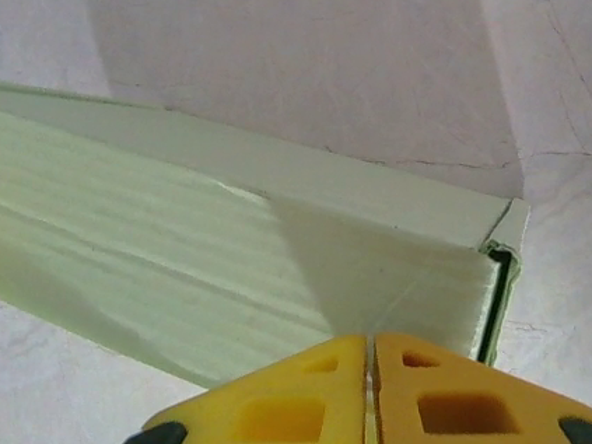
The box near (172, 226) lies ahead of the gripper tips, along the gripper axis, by 0.023 m.
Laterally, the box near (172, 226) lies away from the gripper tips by 0.039 m to the left.
